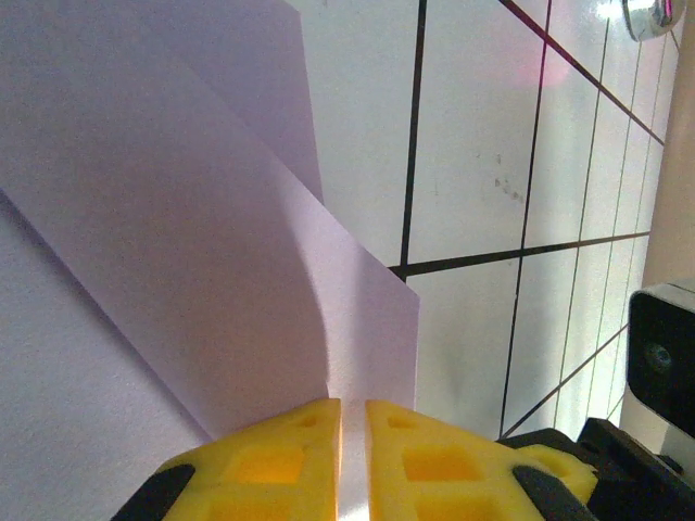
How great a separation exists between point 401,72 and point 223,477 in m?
0.111

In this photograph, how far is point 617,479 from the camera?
0.139 m

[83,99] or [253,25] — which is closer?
[83,99]

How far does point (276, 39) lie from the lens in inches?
3.61

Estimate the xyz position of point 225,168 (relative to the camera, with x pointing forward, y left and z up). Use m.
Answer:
(0.080, 0.022, 0.018)

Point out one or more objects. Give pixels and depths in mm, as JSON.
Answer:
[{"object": "sheet", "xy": [163, 217], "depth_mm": 74}]

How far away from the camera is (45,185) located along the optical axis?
0.062 meters

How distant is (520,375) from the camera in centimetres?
23.6

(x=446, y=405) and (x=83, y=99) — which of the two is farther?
(x=446, y=405)

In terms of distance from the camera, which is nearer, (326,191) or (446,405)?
(326,191)

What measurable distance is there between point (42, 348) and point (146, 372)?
0.060 feet

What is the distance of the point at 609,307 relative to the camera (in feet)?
1.275

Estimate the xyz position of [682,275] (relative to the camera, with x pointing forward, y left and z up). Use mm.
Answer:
(518, -411, -15)

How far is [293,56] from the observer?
96 millimetres

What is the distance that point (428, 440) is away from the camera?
7.2 cm

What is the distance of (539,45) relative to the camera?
192mm

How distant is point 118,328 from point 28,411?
1.8 cm
